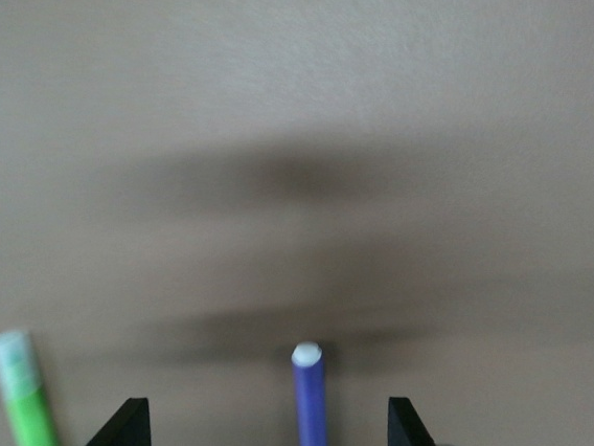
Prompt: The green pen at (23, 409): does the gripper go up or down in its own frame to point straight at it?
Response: Down.

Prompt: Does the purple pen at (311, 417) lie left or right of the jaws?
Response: Right.

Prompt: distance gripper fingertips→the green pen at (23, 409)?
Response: 6.1 in.

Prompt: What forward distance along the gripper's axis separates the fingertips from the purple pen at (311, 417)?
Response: 1.8 in.

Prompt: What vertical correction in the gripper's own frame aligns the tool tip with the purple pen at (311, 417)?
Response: 1.1 in down.

